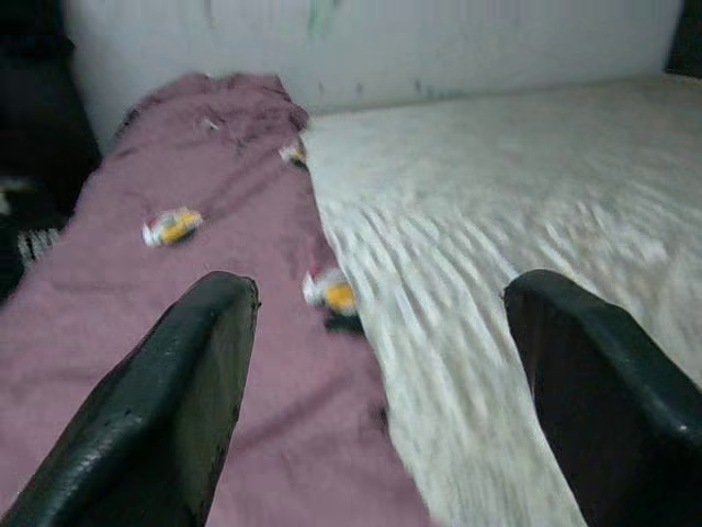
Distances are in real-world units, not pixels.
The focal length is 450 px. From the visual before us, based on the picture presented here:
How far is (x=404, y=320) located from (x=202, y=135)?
29.56 inches

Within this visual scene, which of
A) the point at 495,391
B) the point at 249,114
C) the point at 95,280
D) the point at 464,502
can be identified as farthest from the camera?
the point at 249,114

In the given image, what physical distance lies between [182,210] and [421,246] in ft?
1.36

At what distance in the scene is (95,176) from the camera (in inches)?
36.47

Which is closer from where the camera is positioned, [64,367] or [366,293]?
[64,367]

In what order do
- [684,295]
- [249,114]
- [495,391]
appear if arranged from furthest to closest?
[249,114] > [684,295] > [495,391]

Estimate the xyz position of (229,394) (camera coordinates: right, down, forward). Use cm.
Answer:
(-2.3, 2.5, 8.2)

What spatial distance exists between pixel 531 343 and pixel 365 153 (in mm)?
954

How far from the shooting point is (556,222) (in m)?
0.68

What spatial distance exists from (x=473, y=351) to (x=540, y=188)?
1.455 ft

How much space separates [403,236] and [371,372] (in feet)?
0.97

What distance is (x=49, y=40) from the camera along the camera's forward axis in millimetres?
934

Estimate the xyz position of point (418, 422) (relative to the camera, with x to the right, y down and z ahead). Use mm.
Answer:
(58, 143, 390)

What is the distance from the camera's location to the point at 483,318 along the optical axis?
19.68 inches

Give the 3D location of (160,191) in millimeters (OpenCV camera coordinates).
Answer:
(-361, -126, 839)

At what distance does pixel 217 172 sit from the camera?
881 millimetres

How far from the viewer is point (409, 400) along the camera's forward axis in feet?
1.35

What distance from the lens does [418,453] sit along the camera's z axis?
0.36 metres

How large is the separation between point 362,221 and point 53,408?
474 mm

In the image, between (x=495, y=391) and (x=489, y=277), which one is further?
(x=489, y=277)

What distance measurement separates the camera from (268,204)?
0.75 meters

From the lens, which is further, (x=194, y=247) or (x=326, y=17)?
(x=326, y=17)

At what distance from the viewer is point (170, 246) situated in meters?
0.67
